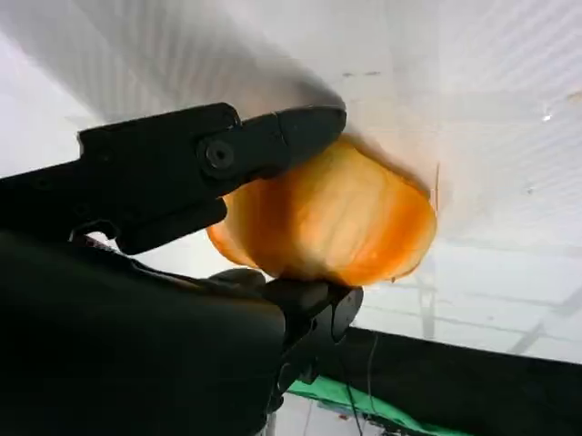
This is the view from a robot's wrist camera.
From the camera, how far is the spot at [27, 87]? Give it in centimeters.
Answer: 15.8
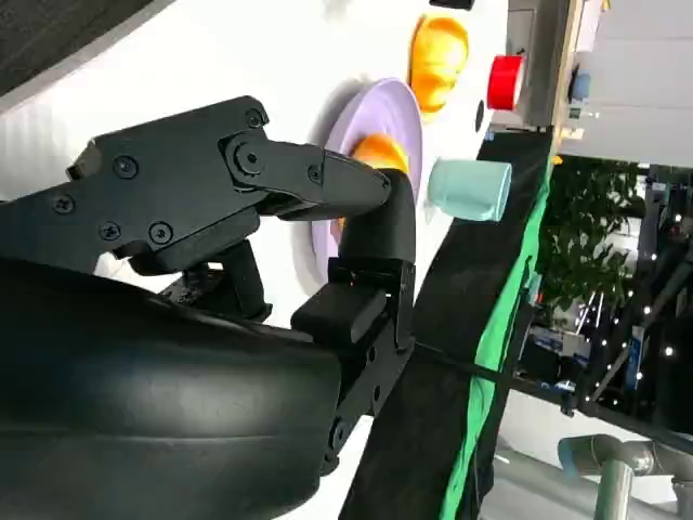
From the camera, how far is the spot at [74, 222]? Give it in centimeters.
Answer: 6.3
